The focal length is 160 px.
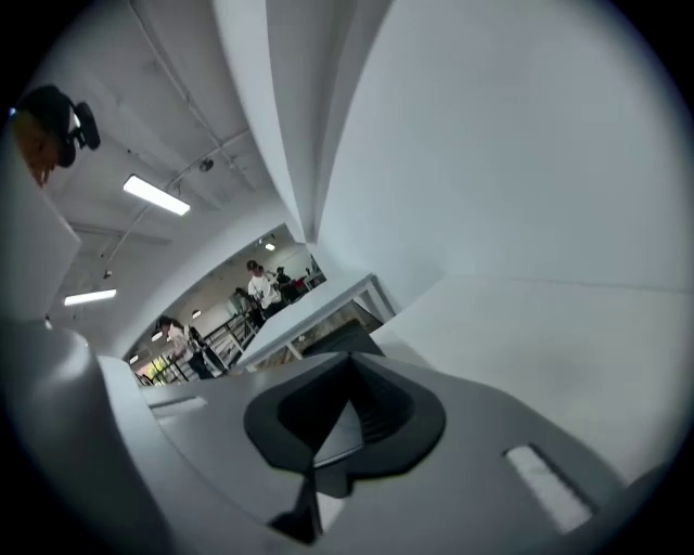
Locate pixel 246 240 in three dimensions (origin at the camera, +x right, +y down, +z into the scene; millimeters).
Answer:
(-2189, -713, 3105)

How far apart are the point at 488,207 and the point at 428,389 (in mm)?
304

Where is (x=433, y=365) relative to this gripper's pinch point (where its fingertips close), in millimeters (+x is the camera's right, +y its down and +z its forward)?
(136, 90, 111)

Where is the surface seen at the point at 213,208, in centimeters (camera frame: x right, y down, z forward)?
(-299.9, -142.7, 283.4)

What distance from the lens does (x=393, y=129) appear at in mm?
290

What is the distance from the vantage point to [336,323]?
2452 mm

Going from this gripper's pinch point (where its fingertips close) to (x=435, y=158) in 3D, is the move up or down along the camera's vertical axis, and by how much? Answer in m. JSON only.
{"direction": "up", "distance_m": 0.274}

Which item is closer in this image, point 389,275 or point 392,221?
point 392,221

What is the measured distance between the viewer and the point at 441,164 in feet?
0.82

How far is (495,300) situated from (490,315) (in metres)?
0.04

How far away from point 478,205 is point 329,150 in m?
0.63

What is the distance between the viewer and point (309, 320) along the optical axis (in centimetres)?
89.2

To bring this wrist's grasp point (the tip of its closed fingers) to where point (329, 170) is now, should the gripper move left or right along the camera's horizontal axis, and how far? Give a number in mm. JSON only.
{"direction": "left", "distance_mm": 95}

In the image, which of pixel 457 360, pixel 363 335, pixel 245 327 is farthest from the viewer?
pixel 245 327

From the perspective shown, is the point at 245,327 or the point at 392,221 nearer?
the point at 392,221

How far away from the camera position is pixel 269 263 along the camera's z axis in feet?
14.83

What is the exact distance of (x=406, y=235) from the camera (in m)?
0.51

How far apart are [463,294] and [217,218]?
4.24 metres

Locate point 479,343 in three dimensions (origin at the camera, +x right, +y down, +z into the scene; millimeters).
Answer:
(196, 105, 198)

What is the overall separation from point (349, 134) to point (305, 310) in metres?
1.00

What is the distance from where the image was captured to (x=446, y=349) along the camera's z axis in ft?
0.76

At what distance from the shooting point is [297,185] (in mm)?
942

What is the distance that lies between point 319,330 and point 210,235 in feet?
10.14

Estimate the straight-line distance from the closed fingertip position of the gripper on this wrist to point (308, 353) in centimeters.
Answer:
22.4

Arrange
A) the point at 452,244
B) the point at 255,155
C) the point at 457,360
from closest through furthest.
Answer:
1. the point at 457,360
2. the point at 452,244
3. the point at 255,155

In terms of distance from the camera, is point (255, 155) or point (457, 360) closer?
point (457, 360)

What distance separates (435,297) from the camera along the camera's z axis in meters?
0.38
